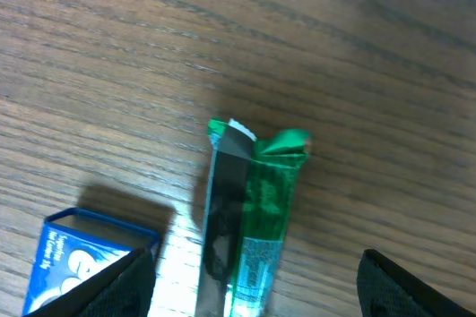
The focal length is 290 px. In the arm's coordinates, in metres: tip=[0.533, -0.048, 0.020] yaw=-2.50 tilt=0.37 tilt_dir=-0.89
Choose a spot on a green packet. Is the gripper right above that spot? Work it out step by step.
Green packet: at (255, 165)
Where the gripper would land: (251, 257)
Error right in the image ≈ 0.000 m
Error up in the image ≈ 0.032 m
Image right, in the arm's axes = (cos(yaw), sin(yaw)) = (cos(-2.50), sin(-2.50)) = (-0.801, -0.598)
Image up, in the arm's axes = (-sin(yaw), cos(yaw)) = (0.598, -0.801)
Move = error right · image right + error up · image up = 0.000 · (-0.801, -0.598) + 0.032 · (0.598, -0.801) = (0.019, -0.026) m
New position = tip + move = (0.533, -0.048) + (0.019, -0.026) = (0.552, -0.074) m
Distance to move = √(0.019² + (-0.026)²) = 0.032 m
Lined up (within 0.02 m)? 0.032 ≥ 0.02, so no
